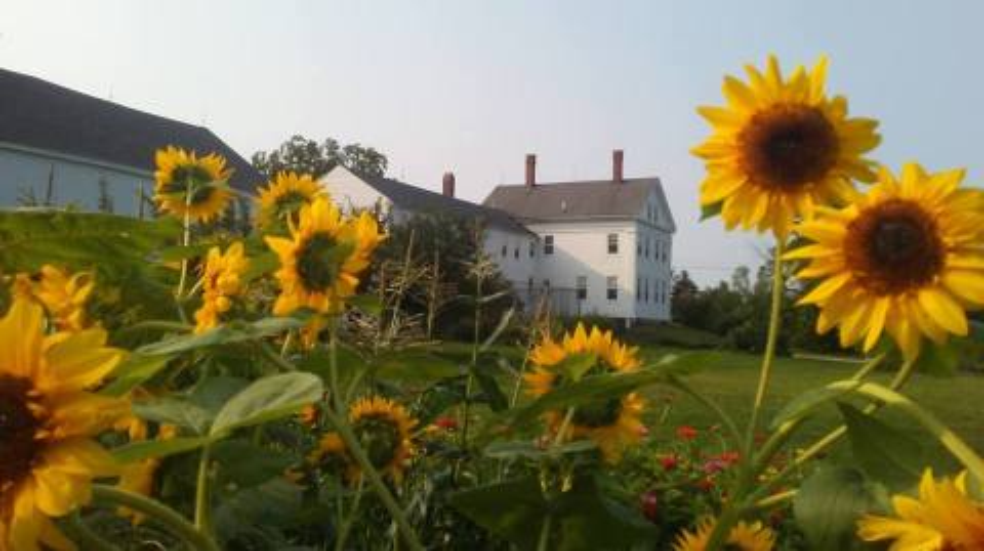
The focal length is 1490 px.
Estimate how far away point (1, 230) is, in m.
1.450
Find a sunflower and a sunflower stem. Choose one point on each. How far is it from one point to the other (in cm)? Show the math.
Sunflower: at (782, 148), depth ≈ 147.9 cm
Sunflower stem: at (767, 343), depth ≈ 146.3 cm
Gap in the image plane ≈ 19.3 cm
Depth gap = 147.9 - 146.3 = 1.6 cm
Distance = sqrt(gap in the image plane^2 + depth gap^2) = sqrt(19.3^2 + 1.6^2) = 19.4 cm
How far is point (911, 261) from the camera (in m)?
1.453
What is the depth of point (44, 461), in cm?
141.0
